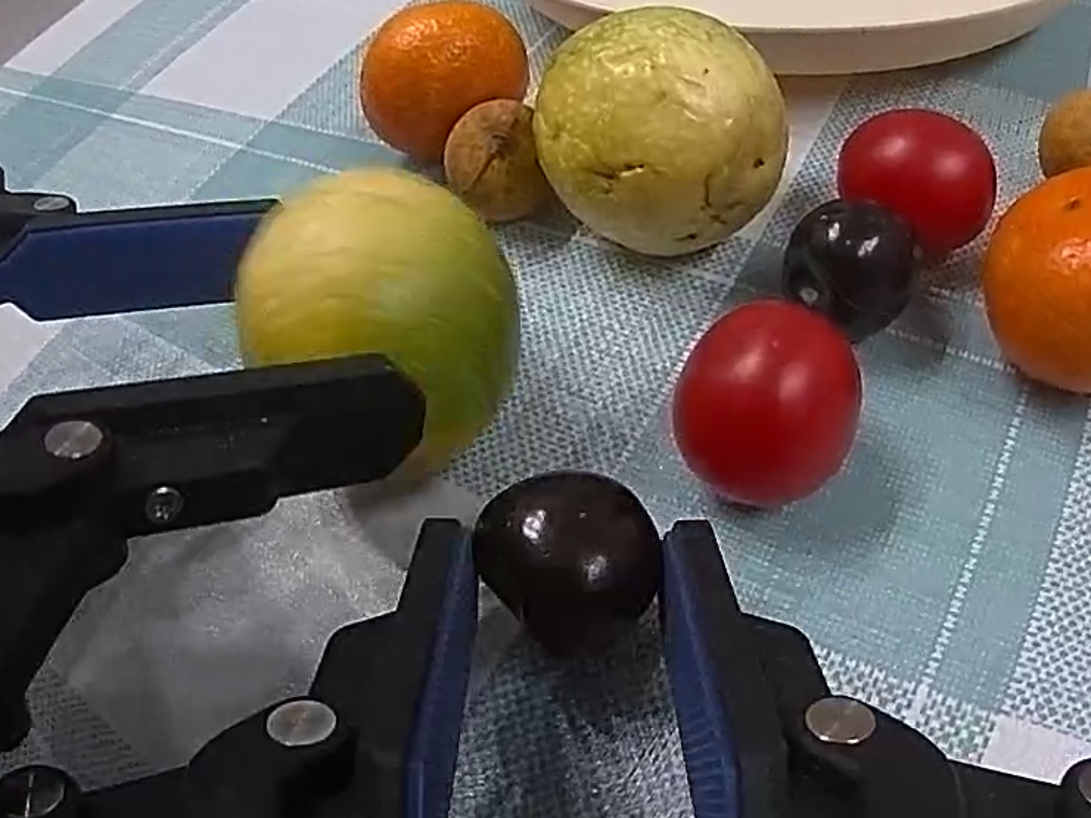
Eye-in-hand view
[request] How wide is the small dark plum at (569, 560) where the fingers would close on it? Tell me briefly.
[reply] Width-wise, the small dark plum at (569, 560) comes in at 22 mm.
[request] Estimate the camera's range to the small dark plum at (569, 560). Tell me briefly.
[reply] Along the camera's viewing axis, the small dark plum at (569, 560) is 110 mm out.
